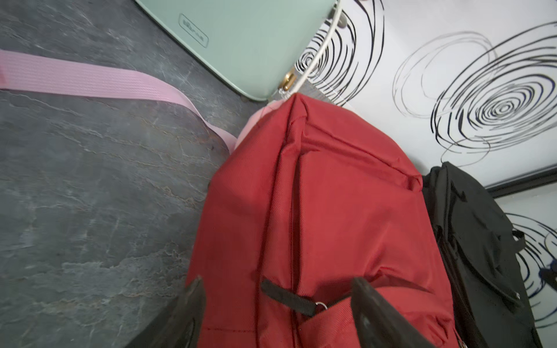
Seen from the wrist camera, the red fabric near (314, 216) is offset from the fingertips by 1.3 in right.
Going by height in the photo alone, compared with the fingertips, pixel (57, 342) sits lower.
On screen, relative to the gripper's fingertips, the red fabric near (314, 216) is higher.
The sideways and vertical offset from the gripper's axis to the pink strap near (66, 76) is 7.4 in left and 3.3 in up.
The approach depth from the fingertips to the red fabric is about 3.2 in.
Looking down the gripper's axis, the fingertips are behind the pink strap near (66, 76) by 5.2 in.
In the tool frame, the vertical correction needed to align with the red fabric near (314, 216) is 0.9 in down.
